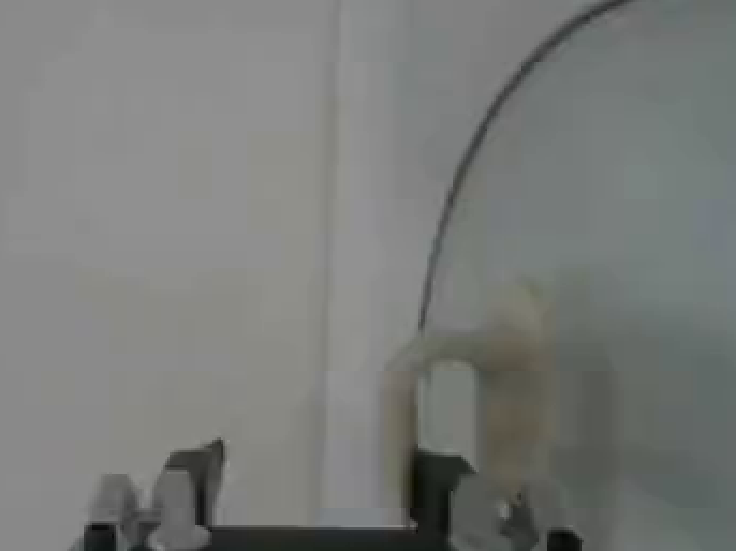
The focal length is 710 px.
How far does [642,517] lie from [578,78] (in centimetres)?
14.7

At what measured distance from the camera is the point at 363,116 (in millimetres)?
495

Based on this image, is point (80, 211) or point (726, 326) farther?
point (80, 211)

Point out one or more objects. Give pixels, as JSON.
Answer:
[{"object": "glass lid", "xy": [711, 301]}, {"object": "lid handle", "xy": [511, 397]}]

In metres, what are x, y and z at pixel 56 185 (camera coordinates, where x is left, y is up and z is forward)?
(0.243, 0.071, 0.527)

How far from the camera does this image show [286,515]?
579 mm

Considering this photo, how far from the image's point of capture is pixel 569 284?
264 mm

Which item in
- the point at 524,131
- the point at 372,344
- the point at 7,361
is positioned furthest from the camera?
the point at 7,361

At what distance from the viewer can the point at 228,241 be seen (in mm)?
560

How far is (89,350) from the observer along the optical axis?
1.761 ft

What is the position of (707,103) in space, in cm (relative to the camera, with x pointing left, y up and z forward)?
(-9.1, 4.7, 20.5)

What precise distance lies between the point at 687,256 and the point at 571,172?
2.51 inches

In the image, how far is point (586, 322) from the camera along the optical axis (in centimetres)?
25.3

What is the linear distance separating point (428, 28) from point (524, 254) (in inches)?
6.28

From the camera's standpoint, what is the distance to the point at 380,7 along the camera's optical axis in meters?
0.46

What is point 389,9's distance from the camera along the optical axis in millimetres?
448

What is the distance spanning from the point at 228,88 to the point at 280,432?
0.919 ft

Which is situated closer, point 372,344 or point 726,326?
point 726,326
